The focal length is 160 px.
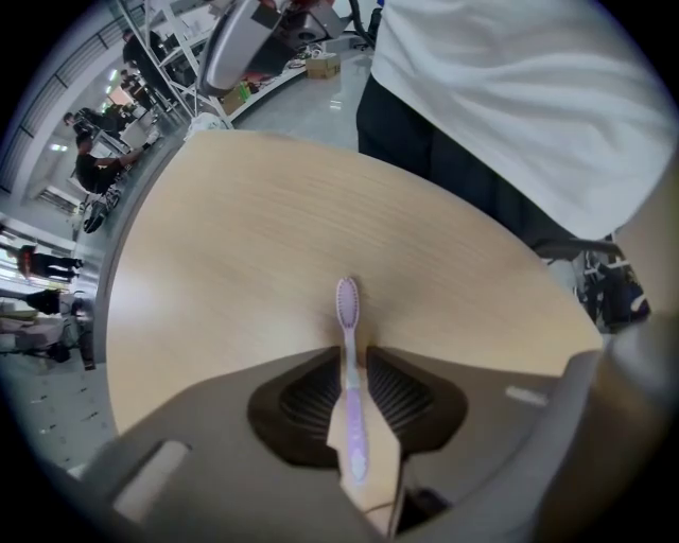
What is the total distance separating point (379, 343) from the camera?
0.375 feet

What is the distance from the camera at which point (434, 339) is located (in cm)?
11.4

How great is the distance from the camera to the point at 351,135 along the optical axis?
112.2 cm

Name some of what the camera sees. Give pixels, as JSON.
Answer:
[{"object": "toothbrush", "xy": [347, 301]}]

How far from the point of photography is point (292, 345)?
4.57 inches

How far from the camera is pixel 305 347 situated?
0.115m
